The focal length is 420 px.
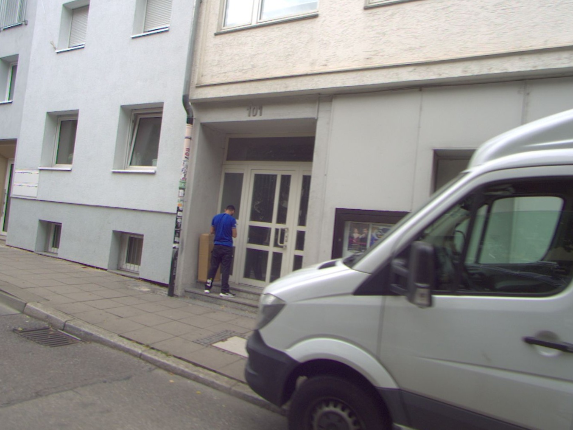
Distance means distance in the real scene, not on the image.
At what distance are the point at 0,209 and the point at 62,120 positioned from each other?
3799mm

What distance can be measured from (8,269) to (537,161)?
8568mm

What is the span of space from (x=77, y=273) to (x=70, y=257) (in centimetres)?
156

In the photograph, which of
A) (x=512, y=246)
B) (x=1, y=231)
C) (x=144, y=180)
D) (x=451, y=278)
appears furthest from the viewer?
(x=1, y=231)

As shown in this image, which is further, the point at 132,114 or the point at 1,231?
the point at 1,231

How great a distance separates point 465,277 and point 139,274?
7.63m

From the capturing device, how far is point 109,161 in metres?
9.17

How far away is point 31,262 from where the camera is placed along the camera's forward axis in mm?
8972

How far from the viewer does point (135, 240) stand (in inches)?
359

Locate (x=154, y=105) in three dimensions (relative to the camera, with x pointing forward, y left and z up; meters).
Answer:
(8.79, 2.82, 2.25)

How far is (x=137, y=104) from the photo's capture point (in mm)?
8914

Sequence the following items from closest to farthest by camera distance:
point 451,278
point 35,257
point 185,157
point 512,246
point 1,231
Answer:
point 512,246 < point 451,278 < point 185,157 < point 35,257 < point 1,231

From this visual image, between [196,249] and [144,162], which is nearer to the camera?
[196,249]

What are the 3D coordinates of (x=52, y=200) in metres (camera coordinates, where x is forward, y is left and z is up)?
(10.01, 5.77, 0.34)

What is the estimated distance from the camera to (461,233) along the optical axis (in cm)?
245

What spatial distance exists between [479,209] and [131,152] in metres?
8.46

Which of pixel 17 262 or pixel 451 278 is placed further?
pixel 17 262

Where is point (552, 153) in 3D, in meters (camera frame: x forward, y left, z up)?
(2.41, -1.47, 0.32)

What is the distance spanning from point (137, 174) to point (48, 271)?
2529 mm

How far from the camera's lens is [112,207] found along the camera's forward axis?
9016mm

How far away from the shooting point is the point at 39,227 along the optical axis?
10.3 metres

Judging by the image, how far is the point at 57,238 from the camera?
1065cm

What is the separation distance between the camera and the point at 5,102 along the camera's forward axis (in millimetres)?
11358
